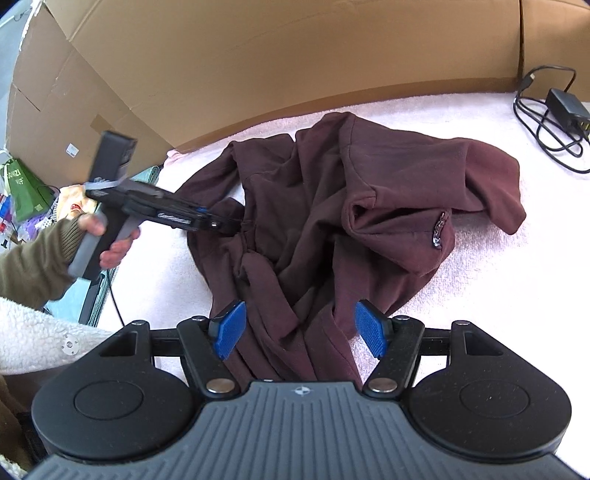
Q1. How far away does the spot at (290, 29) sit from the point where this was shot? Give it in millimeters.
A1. Approximately 260 millimeters.

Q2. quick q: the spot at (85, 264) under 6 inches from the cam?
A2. No.

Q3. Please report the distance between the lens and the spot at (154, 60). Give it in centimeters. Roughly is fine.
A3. 31 centimeters.

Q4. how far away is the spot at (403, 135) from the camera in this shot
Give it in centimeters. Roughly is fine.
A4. The depth is 25 centimeters.

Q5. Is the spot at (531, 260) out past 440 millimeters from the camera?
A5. No.

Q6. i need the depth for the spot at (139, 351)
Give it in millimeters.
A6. Looks like 68 millimeters.

